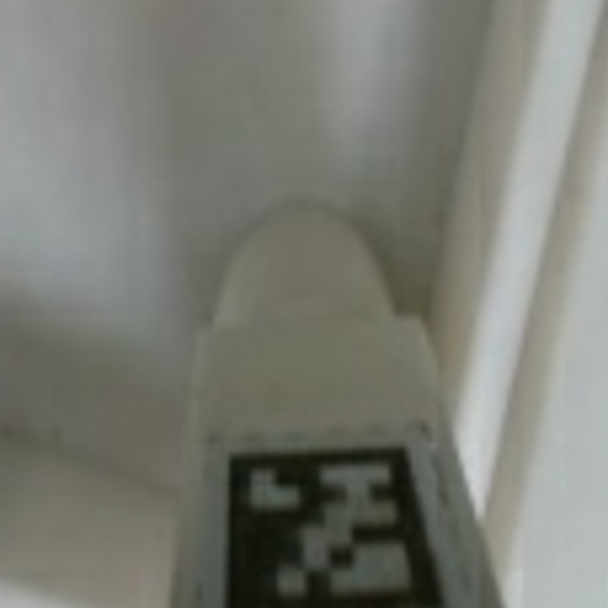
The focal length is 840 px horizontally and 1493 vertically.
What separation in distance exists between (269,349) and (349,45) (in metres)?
0.043

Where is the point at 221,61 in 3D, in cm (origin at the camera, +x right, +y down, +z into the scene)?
(-1.3, -2.1, 13.4)

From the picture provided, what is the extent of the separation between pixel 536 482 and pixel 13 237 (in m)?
0.085

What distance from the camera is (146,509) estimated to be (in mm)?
142

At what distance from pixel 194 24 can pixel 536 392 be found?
0.060 meters

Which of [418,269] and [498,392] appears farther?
[418,269]

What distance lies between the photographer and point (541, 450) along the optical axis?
0.392 feet

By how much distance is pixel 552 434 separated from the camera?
0.119 meters

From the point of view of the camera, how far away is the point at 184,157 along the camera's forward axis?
0.447ft

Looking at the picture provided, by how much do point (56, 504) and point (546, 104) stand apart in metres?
0.083

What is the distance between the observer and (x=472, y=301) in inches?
4.82

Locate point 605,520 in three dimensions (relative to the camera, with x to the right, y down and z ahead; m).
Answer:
(0.043, 0.017, 0.122)

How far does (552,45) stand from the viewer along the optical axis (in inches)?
4.29

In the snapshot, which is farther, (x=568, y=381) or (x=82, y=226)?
(x=82, y=226)

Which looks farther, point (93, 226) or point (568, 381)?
point (93, 226)

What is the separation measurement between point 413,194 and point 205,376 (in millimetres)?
52

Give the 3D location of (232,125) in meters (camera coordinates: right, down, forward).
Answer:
(-0.012, -0.016, 0.136)

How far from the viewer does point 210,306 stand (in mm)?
141

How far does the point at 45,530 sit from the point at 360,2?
2.68 inches

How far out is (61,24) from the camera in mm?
131

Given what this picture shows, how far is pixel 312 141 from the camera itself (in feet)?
0.448
